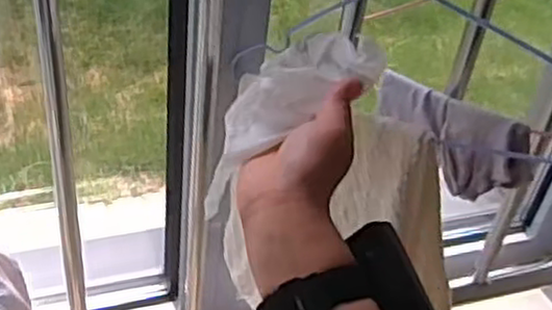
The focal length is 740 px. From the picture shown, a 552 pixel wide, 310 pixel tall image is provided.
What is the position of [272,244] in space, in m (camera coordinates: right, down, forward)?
(-0.003, 0.053, 0.437)

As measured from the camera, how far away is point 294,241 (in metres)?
0.43

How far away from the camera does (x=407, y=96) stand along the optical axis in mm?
741

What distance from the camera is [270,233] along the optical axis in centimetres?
43.8

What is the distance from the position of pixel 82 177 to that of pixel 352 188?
187.6 cm

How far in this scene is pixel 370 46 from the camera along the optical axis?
1.647 ft

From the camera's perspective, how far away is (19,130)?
2752mm

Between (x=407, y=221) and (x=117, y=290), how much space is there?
545 millimetres

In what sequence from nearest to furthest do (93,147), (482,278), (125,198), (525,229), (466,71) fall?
(466,71), (482,278), (525,229), (125,198), (93,147)

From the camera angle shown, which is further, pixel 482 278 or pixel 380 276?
pixel 482 278

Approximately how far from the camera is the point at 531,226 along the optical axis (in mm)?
1143

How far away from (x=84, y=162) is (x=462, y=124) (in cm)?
196.2

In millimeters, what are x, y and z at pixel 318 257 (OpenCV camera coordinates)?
(24, 59, 433)

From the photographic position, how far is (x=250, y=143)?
0.50 metres

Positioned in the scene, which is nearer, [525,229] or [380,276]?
[380,276]

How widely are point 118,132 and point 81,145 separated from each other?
14.9 cm

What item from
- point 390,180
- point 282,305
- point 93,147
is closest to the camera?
point 282,305

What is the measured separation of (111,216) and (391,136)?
1.74m

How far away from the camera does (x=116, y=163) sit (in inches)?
101.15

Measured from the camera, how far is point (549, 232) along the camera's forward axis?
1.13 m

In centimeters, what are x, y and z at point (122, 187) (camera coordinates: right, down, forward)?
(-51.9, 11.1, 245.2)

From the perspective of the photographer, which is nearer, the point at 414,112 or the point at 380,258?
the point at 380,258

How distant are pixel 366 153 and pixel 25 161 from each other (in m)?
2.07
